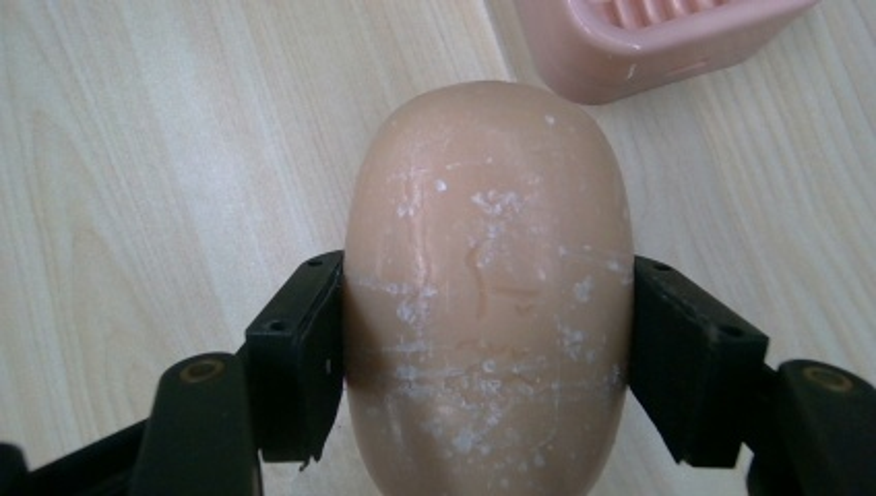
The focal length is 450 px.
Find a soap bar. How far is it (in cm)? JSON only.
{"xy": [488, 259], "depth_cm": 7.1}
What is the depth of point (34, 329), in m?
0.152
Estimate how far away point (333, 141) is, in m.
0.155
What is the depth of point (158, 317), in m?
0.152
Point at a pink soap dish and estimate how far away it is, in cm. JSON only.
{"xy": [612, 46], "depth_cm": 12.1}
